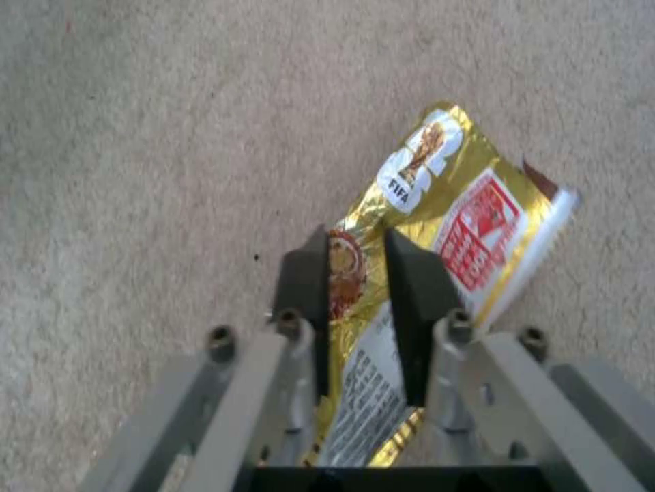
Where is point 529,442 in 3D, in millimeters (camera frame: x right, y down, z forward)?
(38, 27, 61)

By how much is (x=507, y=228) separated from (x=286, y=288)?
101 mm

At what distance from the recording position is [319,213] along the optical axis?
162 millimetres

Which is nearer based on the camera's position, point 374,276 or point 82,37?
point 374,276

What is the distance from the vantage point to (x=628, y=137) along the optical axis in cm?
16.4

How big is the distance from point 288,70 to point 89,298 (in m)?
0.128

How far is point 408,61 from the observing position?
16.8 centimetres

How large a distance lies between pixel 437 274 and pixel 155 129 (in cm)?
14.3

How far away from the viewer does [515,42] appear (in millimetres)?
166

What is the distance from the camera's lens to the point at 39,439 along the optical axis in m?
0.156

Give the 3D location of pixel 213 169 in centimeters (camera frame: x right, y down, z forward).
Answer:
(-5.6, -2.8, 16.4)

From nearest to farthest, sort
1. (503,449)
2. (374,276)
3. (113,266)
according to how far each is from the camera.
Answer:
(503,449) < (374,276) < (113,266)

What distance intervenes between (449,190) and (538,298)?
0.214 ft

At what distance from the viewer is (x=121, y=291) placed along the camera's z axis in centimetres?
15.9

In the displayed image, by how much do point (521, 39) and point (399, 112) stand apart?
2.68 inches

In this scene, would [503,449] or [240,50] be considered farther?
[240,50]

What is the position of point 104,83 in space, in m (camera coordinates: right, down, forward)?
(-0.112, -0.061, 0.166)

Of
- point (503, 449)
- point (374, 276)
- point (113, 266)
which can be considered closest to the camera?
point (503, 449)

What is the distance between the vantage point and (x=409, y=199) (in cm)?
13.5

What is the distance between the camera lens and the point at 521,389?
6.5 centimetres

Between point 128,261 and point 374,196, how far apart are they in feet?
0.393

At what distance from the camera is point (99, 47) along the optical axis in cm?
16.8

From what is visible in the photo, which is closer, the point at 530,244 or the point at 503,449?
the point at 503,449
